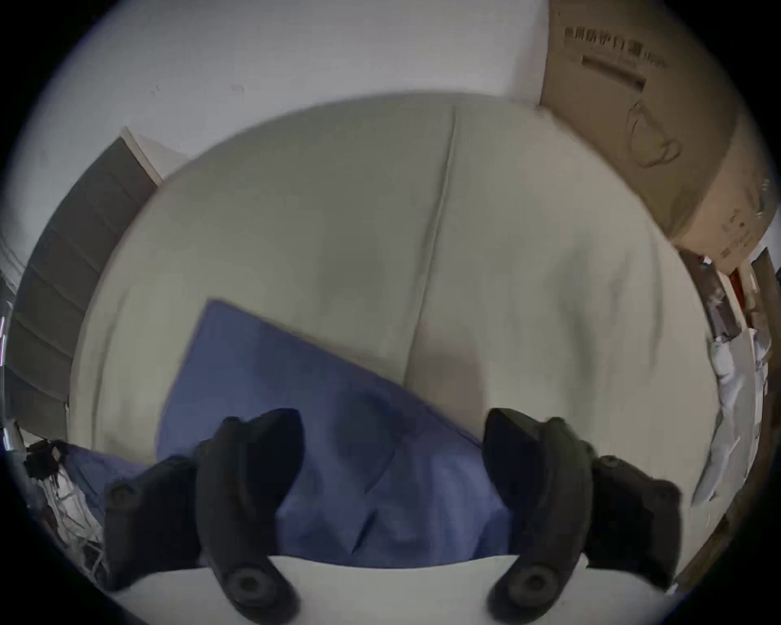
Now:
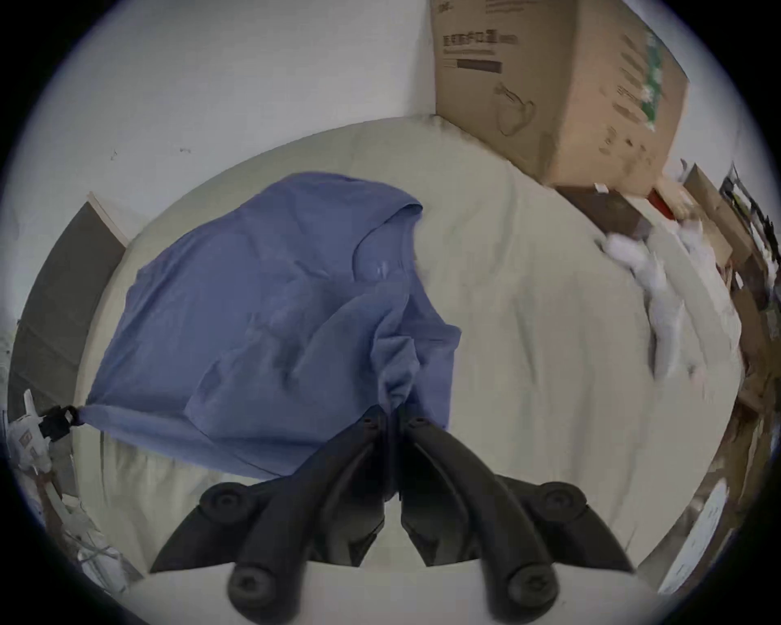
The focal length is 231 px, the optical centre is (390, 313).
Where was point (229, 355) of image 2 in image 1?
hidden
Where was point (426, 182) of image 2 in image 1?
[571, 202]
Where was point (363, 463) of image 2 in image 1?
on the gripper
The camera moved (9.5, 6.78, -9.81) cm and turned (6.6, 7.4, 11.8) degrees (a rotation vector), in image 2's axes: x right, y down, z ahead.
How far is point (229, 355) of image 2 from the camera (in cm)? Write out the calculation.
Same point in image 1: hidden, so can't triangulate
Depth by eye: about 17.6 cm
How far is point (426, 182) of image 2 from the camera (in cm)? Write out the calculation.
Same point in image 1: (571, 202)
Lens distortion: too large to triangulate
Depth by eye: about 32.8 cm
